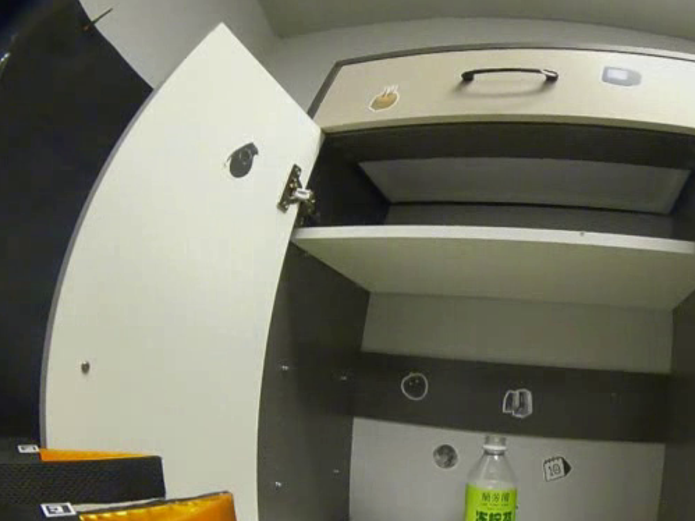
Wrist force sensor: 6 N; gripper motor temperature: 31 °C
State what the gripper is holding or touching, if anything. The gripper doesn't appear to be holding or touching anything.
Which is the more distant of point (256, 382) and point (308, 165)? point (308, 165)
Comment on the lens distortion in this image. Strong wide-angle curvature of straight edges.
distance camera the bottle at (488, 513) 39.1 centimetres
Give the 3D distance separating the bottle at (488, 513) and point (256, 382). 30.0 centimetres
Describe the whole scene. A cabinet with dark side panels stands with its white door open to the left, and a closed drawer with a dark handle sits above its shelf. A clear bottle with a green label is in the lower compartment, and several small stickers decorate the door, drawer and back panel. Black and orange gripper parts show at the lower left.
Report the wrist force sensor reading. The wrist force sensor reads 6 N.
